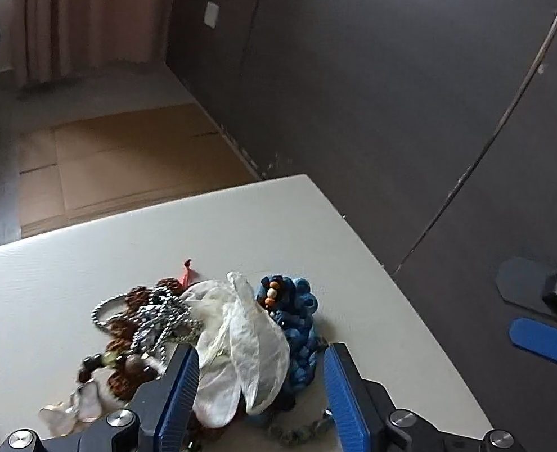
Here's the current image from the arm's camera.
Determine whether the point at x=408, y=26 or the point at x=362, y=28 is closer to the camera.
Looks like the point at x=408, y=26.
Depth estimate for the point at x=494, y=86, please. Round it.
About 43 cm.
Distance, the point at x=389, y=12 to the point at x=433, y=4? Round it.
10 cm or so.
